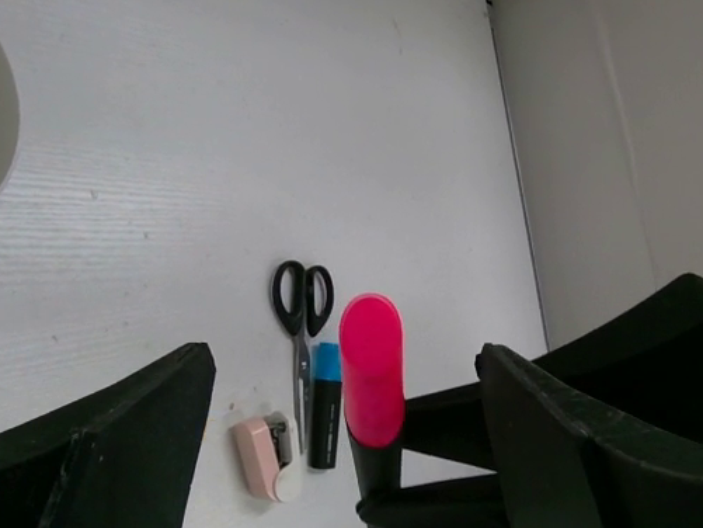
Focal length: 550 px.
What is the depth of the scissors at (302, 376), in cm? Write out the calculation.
Physical size ≈ 15.4 cm
Edges: (302, 266), (302, 452)
Size in pixels = 452 - 266 = 186 px
Depth = focal length × physical size / size in pixels = 550 × 15.4 / 186 = 45.5 cm
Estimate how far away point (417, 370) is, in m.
0.581
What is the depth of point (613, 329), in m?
0.179
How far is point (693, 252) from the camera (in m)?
0.770
